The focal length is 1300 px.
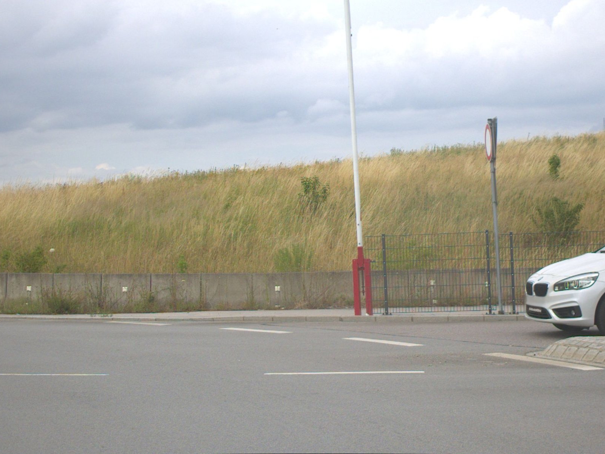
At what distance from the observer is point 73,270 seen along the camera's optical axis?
91.4ft

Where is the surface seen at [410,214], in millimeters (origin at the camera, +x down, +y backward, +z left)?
(-320, -33237, -2772)

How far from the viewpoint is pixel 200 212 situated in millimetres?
32052

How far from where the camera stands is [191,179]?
125 feet

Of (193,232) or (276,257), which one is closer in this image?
(276,257)

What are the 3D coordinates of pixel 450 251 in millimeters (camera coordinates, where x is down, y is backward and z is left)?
(565, -29567, -3381)

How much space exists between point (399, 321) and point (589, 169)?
718 inches

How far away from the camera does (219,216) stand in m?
31.5

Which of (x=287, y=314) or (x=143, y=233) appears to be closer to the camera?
(x=287, y=314)

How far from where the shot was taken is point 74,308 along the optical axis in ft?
80.9

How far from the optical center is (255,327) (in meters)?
20.3

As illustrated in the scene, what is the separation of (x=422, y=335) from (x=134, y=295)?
9.00 metres

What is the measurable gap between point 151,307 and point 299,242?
604cm

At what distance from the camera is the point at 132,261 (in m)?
29.2

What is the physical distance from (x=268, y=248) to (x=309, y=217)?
1442mm

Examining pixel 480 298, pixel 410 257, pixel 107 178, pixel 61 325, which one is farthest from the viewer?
pixel 107 178

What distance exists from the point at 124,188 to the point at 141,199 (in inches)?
153

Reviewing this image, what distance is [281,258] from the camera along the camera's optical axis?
2862cm

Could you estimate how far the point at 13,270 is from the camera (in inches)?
1140

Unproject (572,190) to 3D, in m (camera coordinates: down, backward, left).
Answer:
(-0.93, -32.66, -6.81)

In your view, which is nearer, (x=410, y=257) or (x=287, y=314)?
(x=287, y=314)

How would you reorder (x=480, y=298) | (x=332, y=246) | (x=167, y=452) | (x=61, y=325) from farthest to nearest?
(x=332, y=246), (x=480, y=298), (x=61, y=325), (x=167, y=452)

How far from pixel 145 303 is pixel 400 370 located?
12297mm
